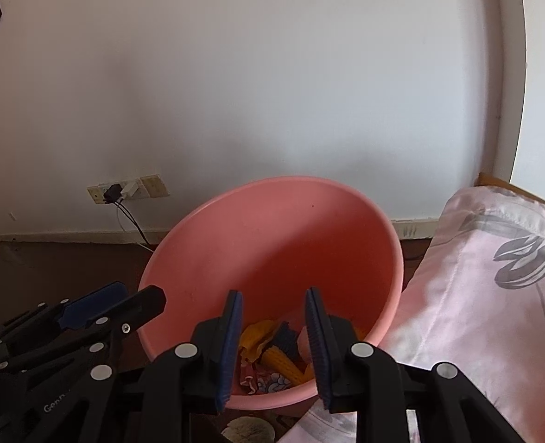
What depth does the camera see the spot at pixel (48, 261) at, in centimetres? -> 133.8 centimetres
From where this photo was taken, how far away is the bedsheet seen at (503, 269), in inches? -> 7.1 inches
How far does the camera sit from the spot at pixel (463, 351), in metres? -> 0.151 metres
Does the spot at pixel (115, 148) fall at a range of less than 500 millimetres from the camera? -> no
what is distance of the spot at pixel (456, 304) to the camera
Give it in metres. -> 0.174 metres
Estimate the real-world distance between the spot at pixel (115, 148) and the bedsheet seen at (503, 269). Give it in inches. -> 39.4 inches
